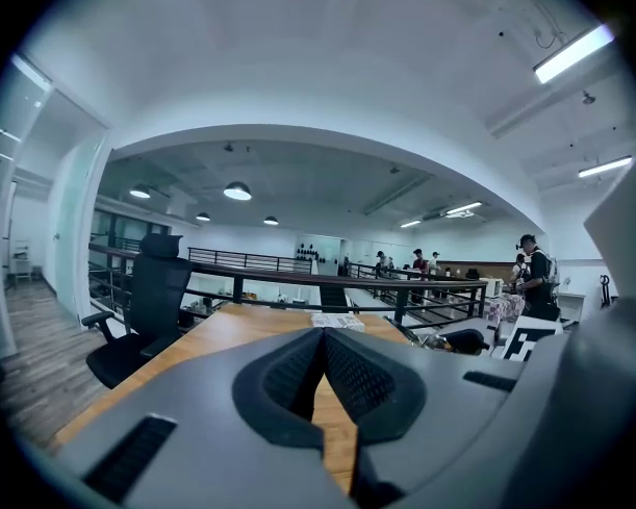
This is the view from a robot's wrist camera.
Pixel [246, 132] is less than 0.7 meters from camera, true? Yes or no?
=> No.
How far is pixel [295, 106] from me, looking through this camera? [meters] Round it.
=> Somewhere near 1.32 meters.
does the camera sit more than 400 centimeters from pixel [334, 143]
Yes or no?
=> No.
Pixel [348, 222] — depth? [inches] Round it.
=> It's about 286 inches away.
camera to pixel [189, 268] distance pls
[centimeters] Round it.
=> 99 centimeters or so.
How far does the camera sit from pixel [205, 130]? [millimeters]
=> Roughly 1283 millimeters.
